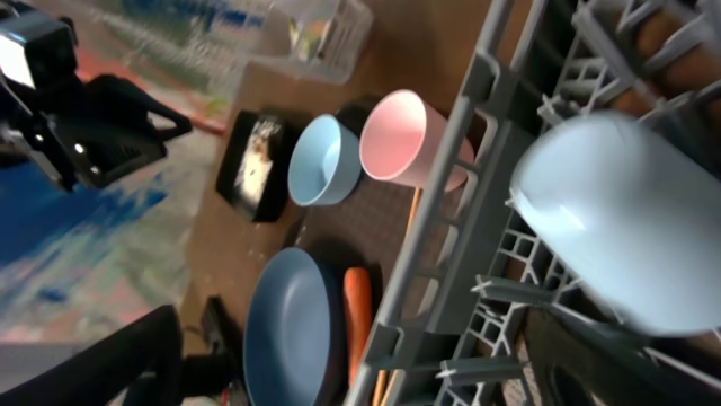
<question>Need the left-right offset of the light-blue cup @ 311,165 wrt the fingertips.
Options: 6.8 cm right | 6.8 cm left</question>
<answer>6.8 cm left</answer>
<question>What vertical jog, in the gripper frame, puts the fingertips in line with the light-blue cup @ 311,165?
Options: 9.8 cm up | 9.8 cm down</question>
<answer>9.8 cm down</answer>
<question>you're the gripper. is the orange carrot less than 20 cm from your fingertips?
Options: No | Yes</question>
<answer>No</answer>
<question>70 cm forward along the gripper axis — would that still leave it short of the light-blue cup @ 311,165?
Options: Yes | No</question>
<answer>No</answer>
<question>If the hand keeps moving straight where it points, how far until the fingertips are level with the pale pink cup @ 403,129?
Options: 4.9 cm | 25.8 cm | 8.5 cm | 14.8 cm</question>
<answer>25.8 cm</answer>
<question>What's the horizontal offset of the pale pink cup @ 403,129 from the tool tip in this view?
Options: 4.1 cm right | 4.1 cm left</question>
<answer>4.1 cm right</answer>
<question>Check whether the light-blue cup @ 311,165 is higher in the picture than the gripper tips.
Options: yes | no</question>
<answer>yes</answer>
